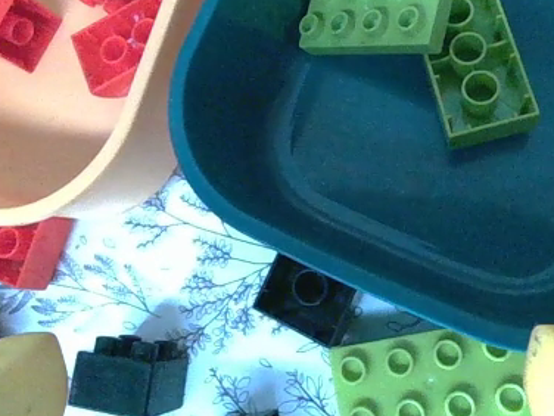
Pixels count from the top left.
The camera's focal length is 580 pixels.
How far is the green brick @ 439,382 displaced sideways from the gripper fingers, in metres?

right 0.049 metres

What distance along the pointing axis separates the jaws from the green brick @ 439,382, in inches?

2.6 inches

